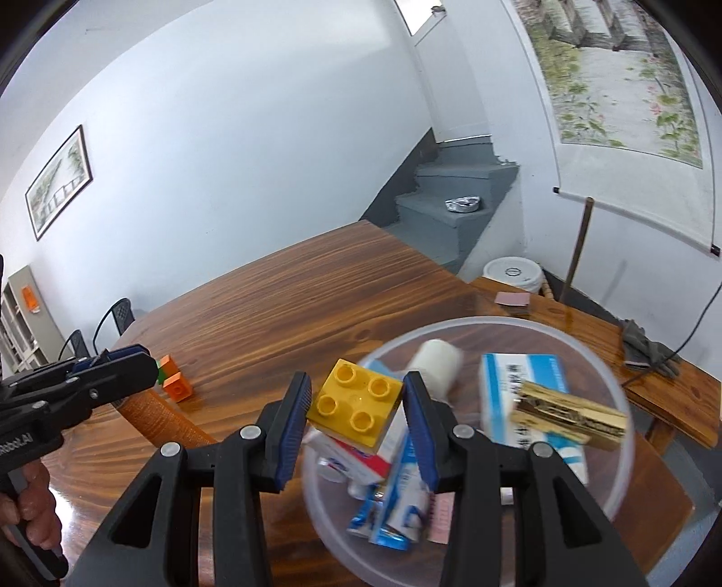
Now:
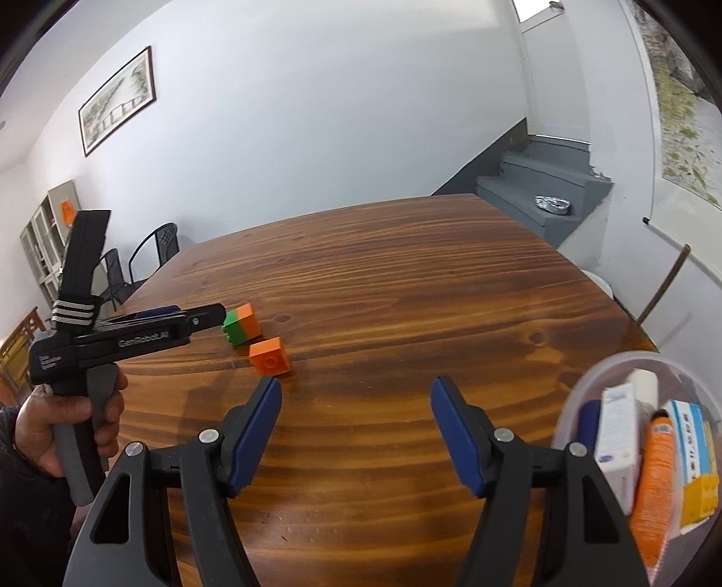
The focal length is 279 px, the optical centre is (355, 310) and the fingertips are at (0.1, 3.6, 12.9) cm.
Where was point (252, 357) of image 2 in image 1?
[165, 388]
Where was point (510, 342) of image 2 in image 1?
[338, 343]
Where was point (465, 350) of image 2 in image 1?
[302, 357]
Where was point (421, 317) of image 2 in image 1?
[280, 339]
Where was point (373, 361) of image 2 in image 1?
[240, 378]
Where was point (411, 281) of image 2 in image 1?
[284, 312]
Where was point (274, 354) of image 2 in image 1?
[178, 384]
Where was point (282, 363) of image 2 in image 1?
[185, 390]
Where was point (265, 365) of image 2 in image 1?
[175, 393]
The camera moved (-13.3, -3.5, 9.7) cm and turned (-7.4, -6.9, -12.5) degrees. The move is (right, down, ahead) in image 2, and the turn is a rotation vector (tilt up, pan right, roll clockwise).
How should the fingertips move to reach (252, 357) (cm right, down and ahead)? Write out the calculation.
Match in image 1: (165, 388)
Lens distortion: too large to triangulate
Estimated depth: about 24.7 cm
Right of the camera: about -9.6 cm
Down from the camera: about 4.4 cm
Offset = (right, down, depth) - fingertips = (-9.6, 4.4, 24.7) - (0.1, 3.6, 12.9) = (-9.7, 0.8, 11.8) cm
Between the fingers? no
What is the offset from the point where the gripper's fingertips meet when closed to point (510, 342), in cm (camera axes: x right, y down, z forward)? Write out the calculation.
Match in image 1: (338, 343)
Lens distortion: too large to triangulate
Estimated depth: about 24.0 cm
Right of the camera: about 15.1 cm
Down from the camera: about 3.1 cm
Offset = (right, down, depth) - fingertips = (15.1, 3.1, 24.0) - (0.1, 3.6, 12.9) = (15.0, -0.5, 11.1) cm
Between the fingers? no
